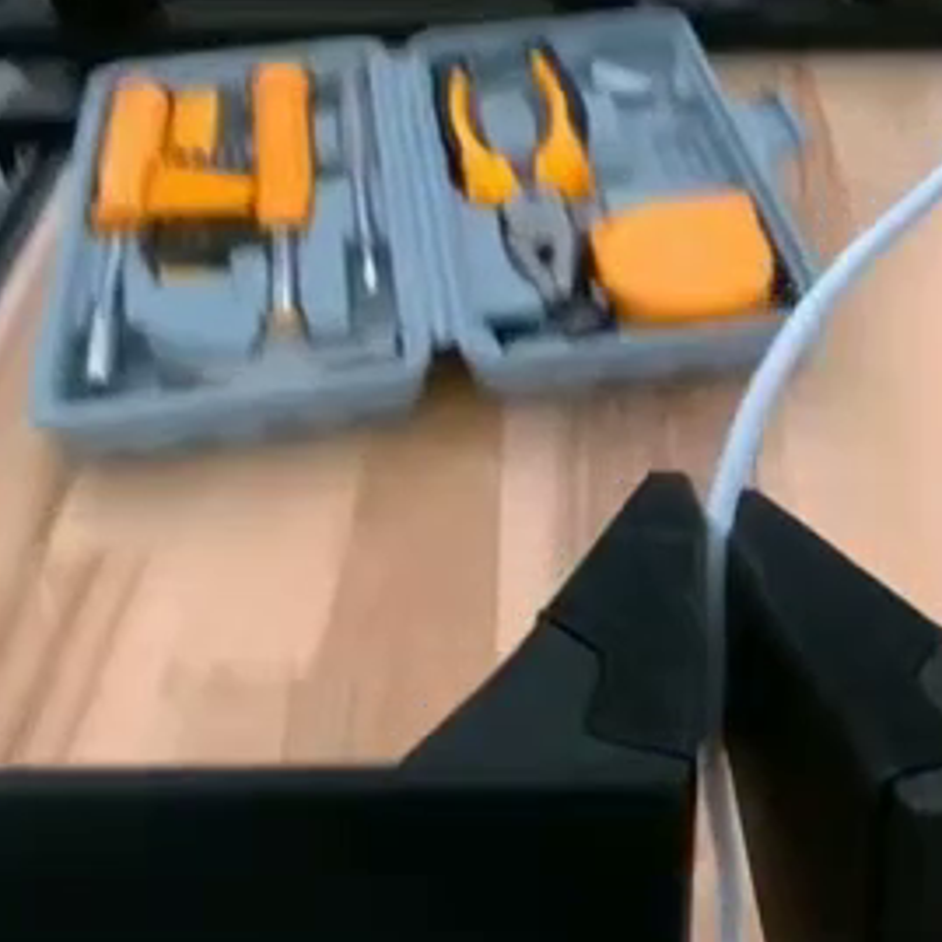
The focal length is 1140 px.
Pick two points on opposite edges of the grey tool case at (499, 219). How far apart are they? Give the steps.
Real size ~ 24.5 cm
Opposite edges: (56, 263), (774, 192)
Size in pixels = sqrt((774 - 56)**2 + (263 - 192)**2) = 722 px
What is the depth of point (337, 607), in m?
0.31
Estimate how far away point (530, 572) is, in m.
0.32
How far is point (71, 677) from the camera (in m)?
0.29
